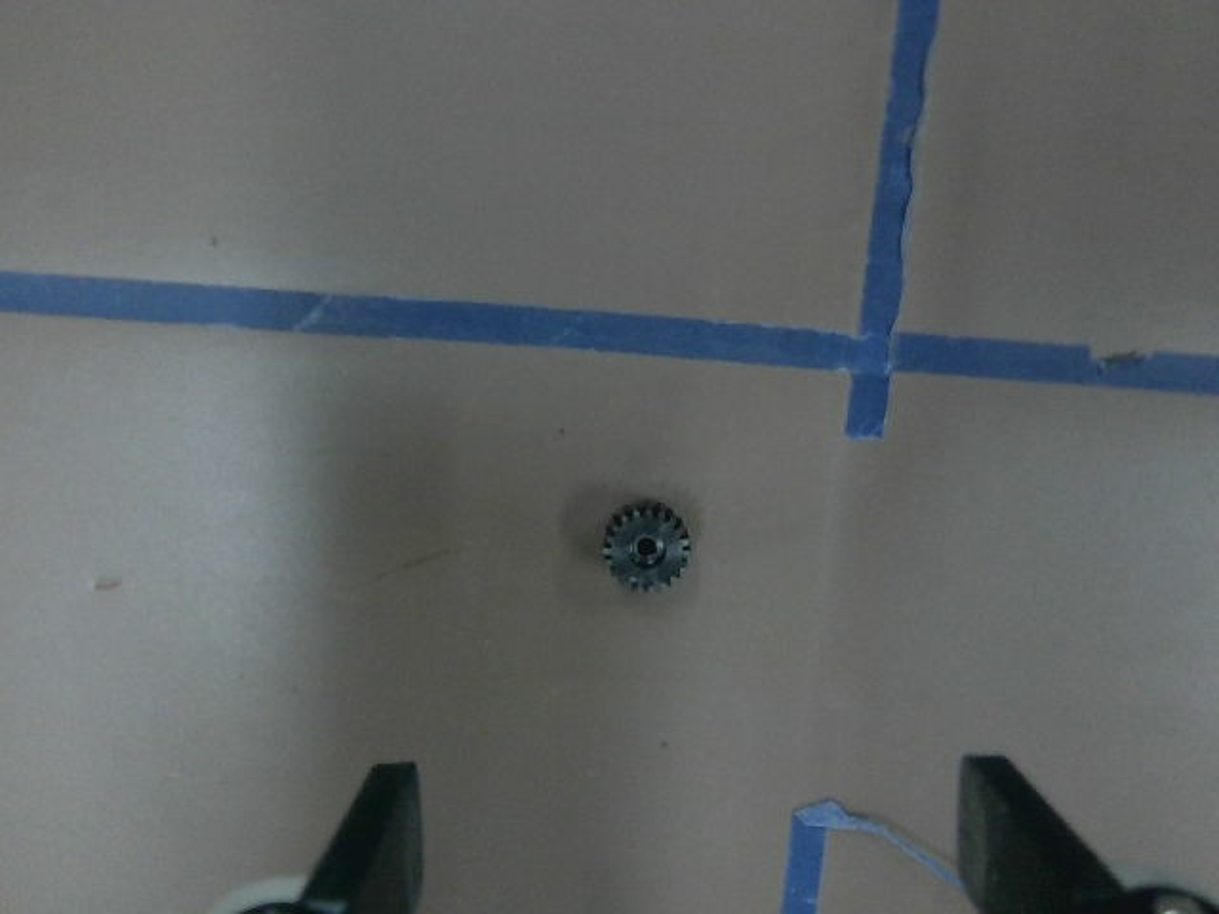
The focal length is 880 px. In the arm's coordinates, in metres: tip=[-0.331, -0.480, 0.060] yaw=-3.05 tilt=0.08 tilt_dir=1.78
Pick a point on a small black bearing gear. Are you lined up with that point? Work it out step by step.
Small black bearing gear: pixel (644, 547)
Spot straight below the gripper: (658, 625)
Error right in the picture ≈ -0.004 m
Error up in the picture ≈ 0.023 m
Picture right, in the arm's axes = (cos(yaw), sin(yaw)) = (cos(-3.05), sin(-3.05)) = (-0.996, -0.091)
Picture up, in the arm's axes = (-sin(yaw), cos(yaw)) = (0.091, -0.996)
Move = error right × picture right + error up × picture up = -0.004 × (-0.996, -0.091) + 0.023 × (0.091, -0.996) = (0.006, -0.023) m
Target = tip + move = (-0.331, -0.480) + (0.006, -0.023) = (-0.325, -0.503) m
Distance to move = √(0.006² + (-0.023)²) = 0.024 m
Lined up (within 0.02 m)? 0.024 ≥ 0.02, so no
